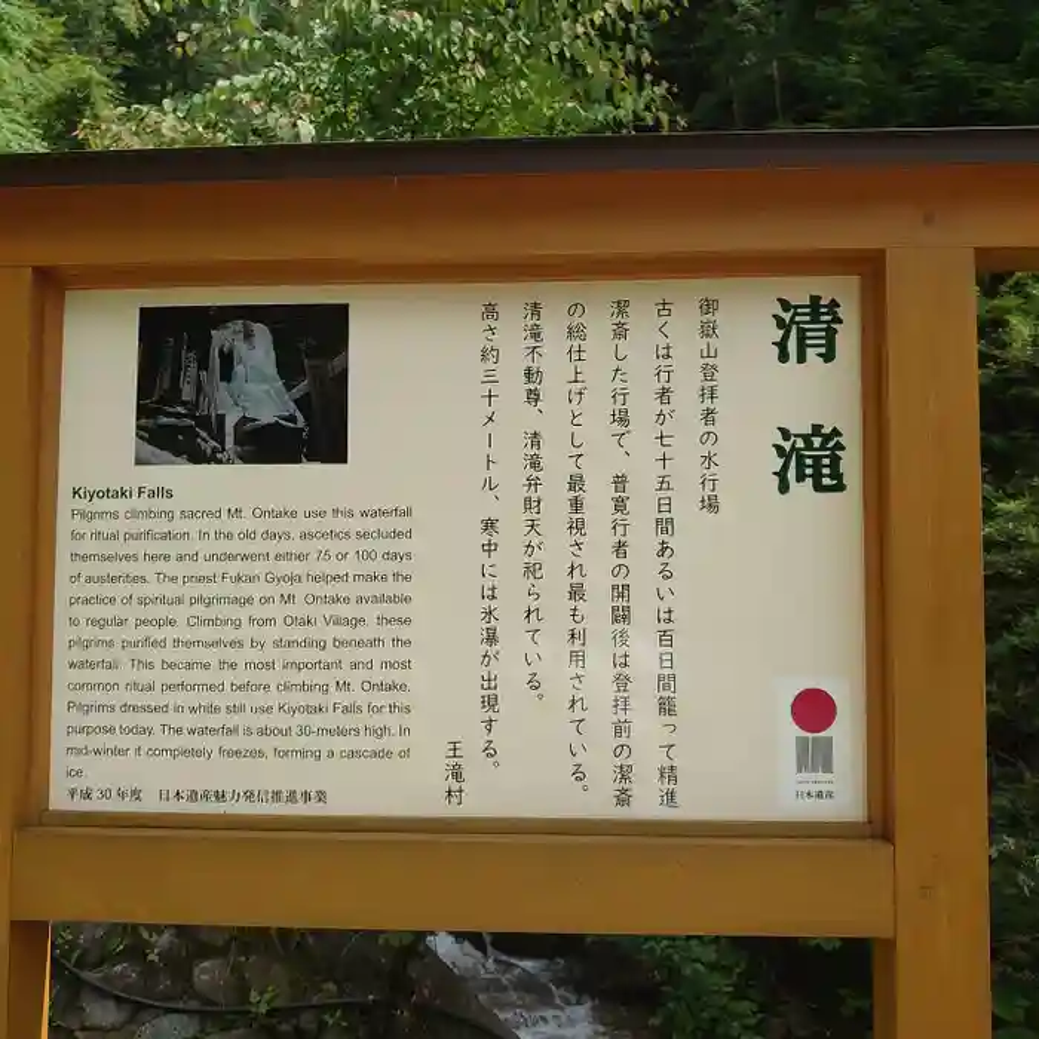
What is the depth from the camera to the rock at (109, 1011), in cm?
457.8
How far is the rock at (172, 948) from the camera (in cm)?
473.8
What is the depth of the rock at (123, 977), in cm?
466.4
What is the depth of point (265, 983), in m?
4.58
